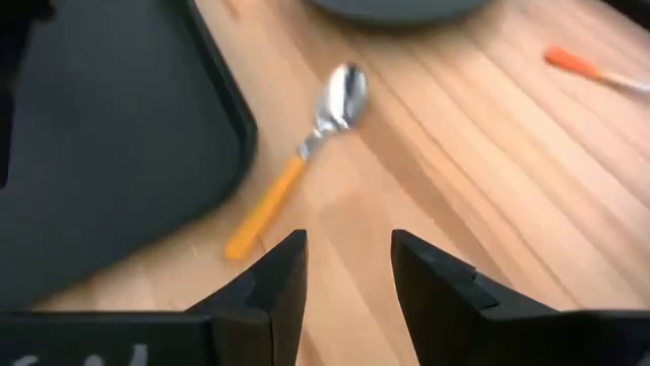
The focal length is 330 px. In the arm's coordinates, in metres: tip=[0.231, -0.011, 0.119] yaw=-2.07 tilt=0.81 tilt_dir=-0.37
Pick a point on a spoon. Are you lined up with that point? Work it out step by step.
Spoon: pixel (304, 153)
Where the gripper would land if lowered vertically: (361, 293)
Error right in the picture ≈ -0.044 m
Error up in the picture ≈ 0.114 m
Picture right, in the arm's axes = (cos(yaw), sin(yaw)) = (cos(-2.07), sin(-2.07)) = (-0.479, -0.878)
Picture up, in the arm's axes = (-sin(yaw), cos(yaw)) = (0.878, -0.479)
Move = error right × picture right + error up × picture up = -0.044 × (-0.479, -0.878) + 0.114 × (0.878, -0.479) = (0.121, -0.016) m
Target = tip + move = (0.231, -0.011) + (0.121, -0.016) = (0.352, -0.027) m
Distance to move = √(0.121² + (-0.016)²) = 0.122 m
Lined up (within 0.02 m)? 0.122 ≥ 0.02, so no
